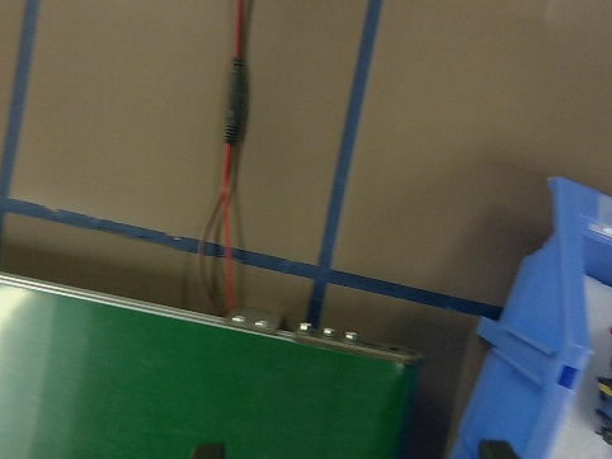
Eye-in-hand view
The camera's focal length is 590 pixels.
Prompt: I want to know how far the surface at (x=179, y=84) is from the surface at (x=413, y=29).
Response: 17 centimeters.

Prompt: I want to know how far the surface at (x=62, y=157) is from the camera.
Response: 43 centimeters.

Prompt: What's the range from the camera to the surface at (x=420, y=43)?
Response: 42 centimeters.

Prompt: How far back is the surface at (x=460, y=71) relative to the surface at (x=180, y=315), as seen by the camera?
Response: 6 centimeters.

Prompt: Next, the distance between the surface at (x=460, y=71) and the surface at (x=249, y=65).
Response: 15 centimeters.

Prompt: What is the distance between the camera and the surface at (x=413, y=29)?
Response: 42 centimeters.

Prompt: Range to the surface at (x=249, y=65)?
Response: 42 centimeters.

